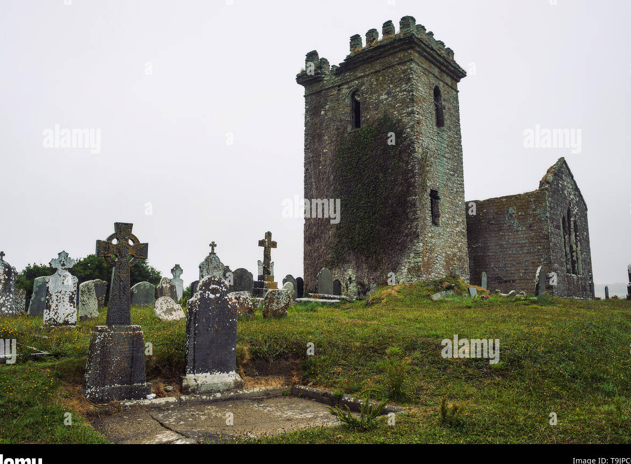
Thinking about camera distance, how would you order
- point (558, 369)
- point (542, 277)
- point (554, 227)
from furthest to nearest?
point (554, 227), point (542, 277), point (558, 369)

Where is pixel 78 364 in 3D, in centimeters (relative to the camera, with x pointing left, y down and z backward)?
(333, 186, -628)

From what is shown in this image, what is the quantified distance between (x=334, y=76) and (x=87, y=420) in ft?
61.3

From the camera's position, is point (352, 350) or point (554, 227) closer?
point (352, 350)

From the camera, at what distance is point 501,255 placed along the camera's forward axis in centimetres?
2001

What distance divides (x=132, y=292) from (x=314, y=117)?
11557mm

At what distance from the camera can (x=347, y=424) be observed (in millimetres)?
4853

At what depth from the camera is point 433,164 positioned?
61.0 feet

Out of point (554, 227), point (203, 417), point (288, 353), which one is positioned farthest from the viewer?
point (554, 227)

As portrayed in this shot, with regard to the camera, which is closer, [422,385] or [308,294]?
[422,385]

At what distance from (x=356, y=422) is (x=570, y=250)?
67.6ft

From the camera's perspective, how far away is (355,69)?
20130mm

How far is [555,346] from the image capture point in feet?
24.8

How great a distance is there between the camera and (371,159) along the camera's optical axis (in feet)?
62.9

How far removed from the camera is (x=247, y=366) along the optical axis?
7.69 m

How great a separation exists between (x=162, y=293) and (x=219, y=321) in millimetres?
8961

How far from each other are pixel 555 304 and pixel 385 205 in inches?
286

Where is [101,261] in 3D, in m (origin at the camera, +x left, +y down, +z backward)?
(12.58, 1.71, -26.31)

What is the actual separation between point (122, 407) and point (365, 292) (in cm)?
1363

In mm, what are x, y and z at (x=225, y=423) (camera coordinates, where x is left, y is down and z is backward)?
(1081, 2298, -5358)

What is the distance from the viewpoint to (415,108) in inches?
711

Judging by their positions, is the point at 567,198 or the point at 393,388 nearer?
the point at 393,388

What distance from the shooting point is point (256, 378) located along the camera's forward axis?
7402 millimetres
